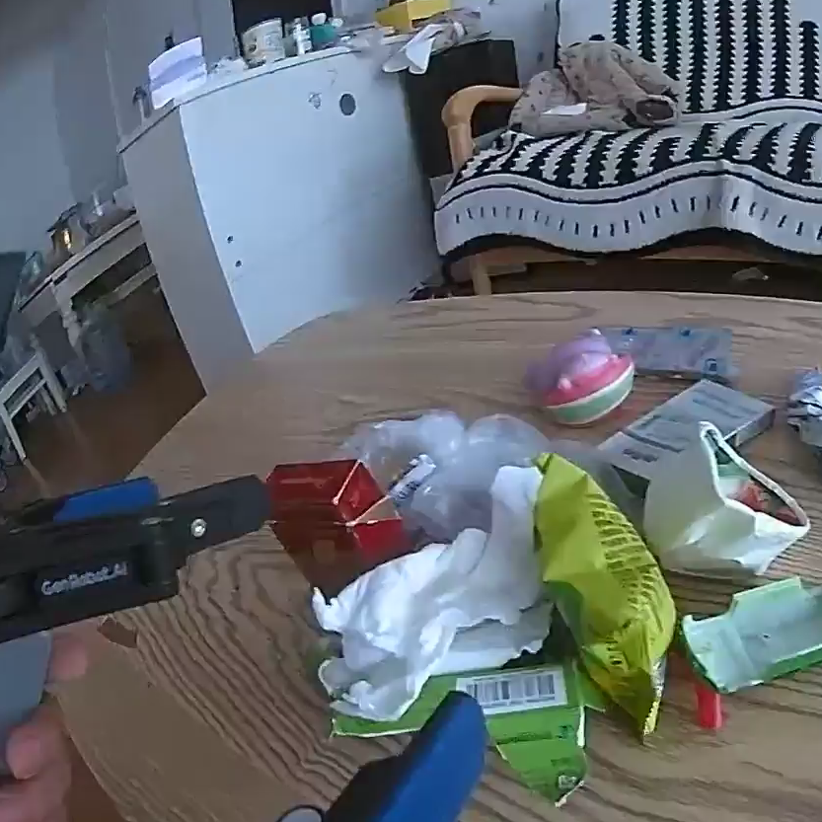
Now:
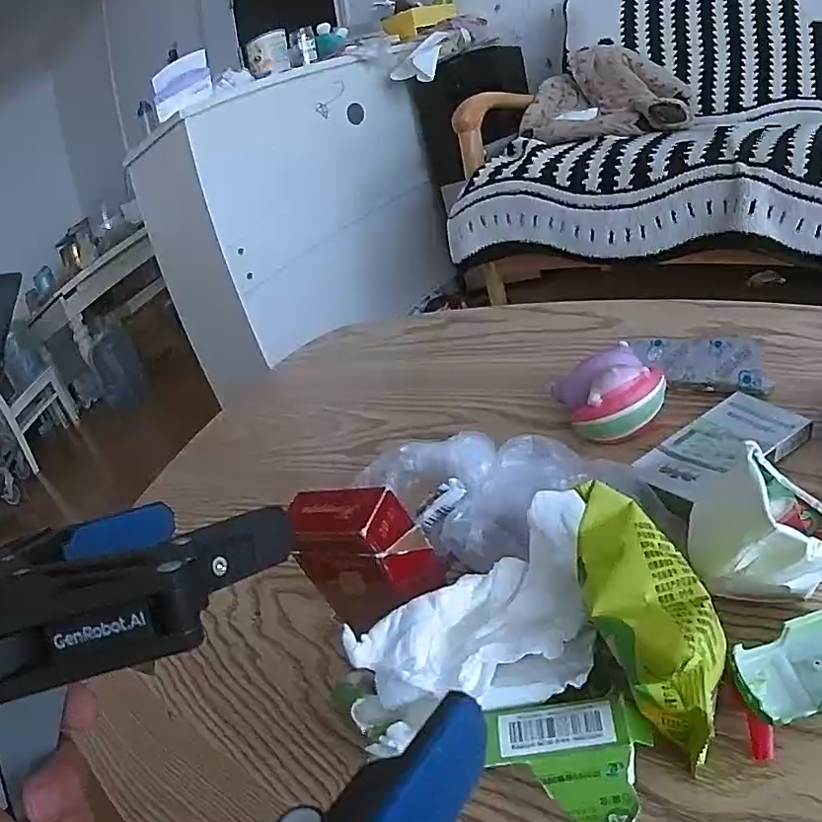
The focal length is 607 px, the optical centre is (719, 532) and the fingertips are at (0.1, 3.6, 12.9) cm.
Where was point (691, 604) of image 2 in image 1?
[637, 570]
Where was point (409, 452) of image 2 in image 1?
[382, 429]
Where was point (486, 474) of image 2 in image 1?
[455, 450]
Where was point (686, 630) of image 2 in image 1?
[630, 593]
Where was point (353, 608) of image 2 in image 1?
[324, 575]
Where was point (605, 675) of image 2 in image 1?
[560, 643]
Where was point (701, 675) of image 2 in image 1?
[644, 638]
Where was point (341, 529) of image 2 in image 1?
[314, 497]
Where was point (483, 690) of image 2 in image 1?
[441, 652]
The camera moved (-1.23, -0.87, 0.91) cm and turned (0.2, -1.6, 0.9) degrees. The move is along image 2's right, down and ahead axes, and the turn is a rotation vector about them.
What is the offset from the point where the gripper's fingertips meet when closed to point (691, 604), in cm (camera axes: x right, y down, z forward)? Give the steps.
Same point in image 1: (637, 570)
Lens distortion: small
Corrected for the turn = (637, 570) rotated by (-0.2, 1.6, -0.9) degrees = (655, 573)
Disparity in x = 655 − 691 = -36 px
Pixels from centre = 655 − 719 = -64 px
Depth = (focal length × move right − pixels from centre × move ahead) / disparity = (607 × (-1.23) − (-64) × 0.91) / (-36) = (-746.61 − (-58.24)) / (-36) = -688.37 / (-36) = 19.1 cm
Right of the camera = (x − centre x) × depth / focal length = (691 − 719) × 19.1 / 607 = -0.9 cm
Down from the camera = (y − centre y) × depth / focal length = (604 − 532) × 19.1 / 607 = 2.3 cm
From the fingertips = (right, down, depth) − fingertips = (-0.9, 2.3, 19.1) − (0.1, 3.6, 12.9) = (-1.0, -1.3, 6.2) cm
Is that point where the fingertips would close? no
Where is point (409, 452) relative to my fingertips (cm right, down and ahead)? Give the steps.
Same point in image 1: (382, 429)
Lens distortion: too large to triangulate
Depth ≈ 25.0 cm
Right of the camera ≈ -14.2 cm
Down from the camera ≈ -3.7 cm
From the fingertips = (right, down, depth) − fingertips = (-14.2, -3.7, 25.0) − (0.1, 3.6, 12.9) = (-14.3, -7.3, 12.1) cm
Is that point where the fingertips would close? no
